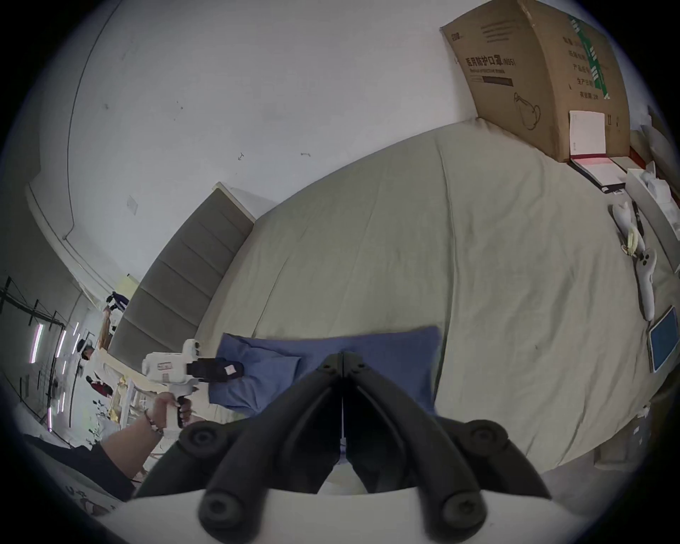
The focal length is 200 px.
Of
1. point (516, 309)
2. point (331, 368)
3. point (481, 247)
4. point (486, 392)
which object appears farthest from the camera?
point (481, 247)

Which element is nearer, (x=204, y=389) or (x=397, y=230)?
(x=397, y=230)

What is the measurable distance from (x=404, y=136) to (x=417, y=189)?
0.56m

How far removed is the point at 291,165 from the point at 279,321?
90.7cm

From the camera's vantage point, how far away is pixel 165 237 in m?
1.53

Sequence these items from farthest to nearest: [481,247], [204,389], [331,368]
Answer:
1. [204,389]
2. [481,247]
3. [331,368]

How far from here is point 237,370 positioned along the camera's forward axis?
0.37 m

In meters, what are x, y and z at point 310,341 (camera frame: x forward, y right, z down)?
(0.382, -0.058, 0.138)

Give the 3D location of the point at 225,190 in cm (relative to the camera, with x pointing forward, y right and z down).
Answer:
(111.6, -75.3, -53.6)

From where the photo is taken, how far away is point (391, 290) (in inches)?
14.13

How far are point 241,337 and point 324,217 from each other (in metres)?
0.47

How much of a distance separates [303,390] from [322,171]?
113.8 centimetres

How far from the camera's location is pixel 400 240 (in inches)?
16.65

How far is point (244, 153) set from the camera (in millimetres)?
952

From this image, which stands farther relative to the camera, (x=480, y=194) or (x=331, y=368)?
(x=480, y=194)

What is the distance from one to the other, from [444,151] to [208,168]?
52.38 inches

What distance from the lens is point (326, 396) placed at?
0.07 metres

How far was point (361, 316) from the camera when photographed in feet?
1.18

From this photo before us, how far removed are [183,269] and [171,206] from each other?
0.97 metres

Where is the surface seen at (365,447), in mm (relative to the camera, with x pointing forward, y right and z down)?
(71, 12, 82)

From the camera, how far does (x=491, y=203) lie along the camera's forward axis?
0.34 m

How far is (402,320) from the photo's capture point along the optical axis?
0.31 metres

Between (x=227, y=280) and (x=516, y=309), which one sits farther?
(x=227, y=280)
